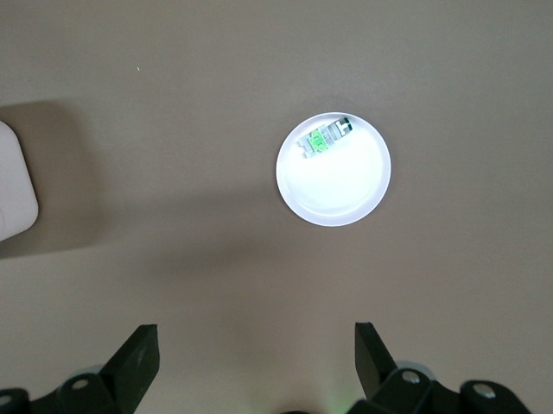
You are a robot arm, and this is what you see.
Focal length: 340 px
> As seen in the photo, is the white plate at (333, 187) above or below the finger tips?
above
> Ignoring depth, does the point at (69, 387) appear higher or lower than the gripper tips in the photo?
lower
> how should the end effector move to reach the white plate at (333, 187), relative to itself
right 4.2in / up 1.9in / forward 15.9in
